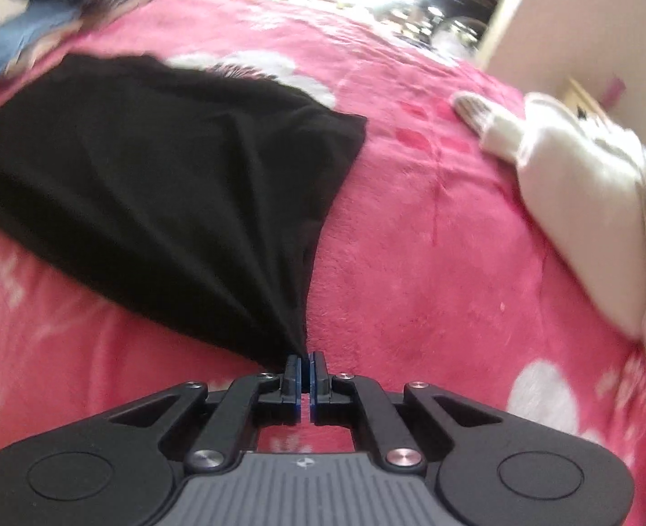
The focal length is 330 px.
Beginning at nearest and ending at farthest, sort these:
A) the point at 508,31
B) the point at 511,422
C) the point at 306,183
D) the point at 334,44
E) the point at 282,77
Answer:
the point at 511,422
the point at 306,183
the point at 282,77
the point at 334,44
the point at 508,31

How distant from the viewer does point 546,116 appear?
33.2 centimetres

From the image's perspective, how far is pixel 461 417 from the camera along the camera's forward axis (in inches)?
2.94

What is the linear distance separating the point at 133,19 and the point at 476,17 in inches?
77.06

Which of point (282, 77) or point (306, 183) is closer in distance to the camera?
point (306, 183)

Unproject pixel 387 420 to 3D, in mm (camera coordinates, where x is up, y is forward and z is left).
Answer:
(-37, 73, -16)

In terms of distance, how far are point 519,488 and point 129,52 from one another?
573mm

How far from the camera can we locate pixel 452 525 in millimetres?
39

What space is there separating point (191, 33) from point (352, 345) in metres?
0.53

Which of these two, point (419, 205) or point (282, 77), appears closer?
point (419, 205)

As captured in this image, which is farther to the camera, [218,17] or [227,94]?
[218,17]

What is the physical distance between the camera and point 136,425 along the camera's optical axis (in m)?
0.07

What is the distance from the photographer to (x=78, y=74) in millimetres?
280

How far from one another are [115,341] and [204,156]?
15.6 centimetres

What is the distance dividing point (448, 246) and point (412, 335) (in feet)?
0.31

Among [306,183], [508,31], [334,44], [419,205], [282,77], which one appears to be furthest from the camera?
[508,31]

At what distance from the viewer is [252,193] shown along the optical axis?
0.23m

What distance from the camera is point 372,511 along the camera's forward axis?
44 millimetres

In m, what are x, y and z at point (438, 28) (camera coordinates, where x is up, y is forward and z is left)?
(1.446, 1.631, -0.721)

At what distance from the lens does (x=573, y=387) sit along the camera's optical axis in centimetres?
22.6

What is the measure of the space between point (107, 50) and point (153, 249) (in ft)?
1.43

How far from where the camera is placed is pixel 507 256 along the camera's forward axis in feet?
0.95

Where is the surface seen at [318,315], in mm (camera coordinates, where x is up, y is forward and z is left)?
(-32, 209, 3)
